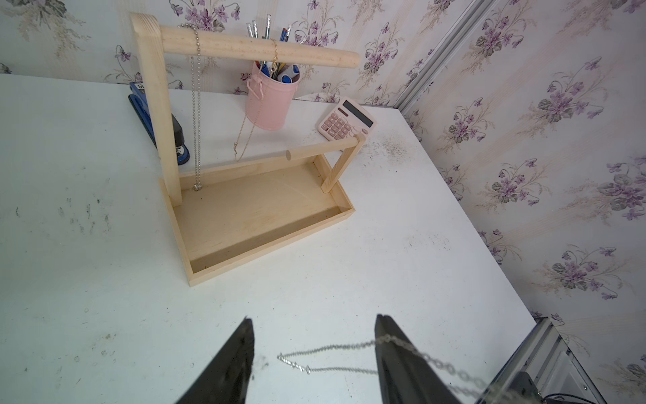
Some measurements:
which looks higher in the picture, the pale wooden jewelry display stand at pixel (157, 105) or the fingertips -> The pale wooden jewelry display stand at pixel (157, 105)
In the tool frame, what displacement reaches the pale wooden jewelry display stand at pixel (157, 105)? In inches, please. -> Left 5.7 in, up 2.6 in, forward 6.1 in
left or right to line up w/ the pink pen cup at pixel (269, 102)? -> Left
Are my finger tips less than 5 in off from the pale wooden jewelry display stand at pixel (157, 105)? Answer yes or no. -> No
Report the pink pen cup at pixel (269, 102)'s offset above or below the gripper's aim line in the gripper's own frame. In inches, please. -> Up 1.8 in
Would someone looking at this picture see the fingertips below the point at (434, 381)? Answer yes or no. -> No
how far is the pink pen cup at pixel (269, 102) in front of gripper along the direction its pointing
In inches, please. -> 16.6 in
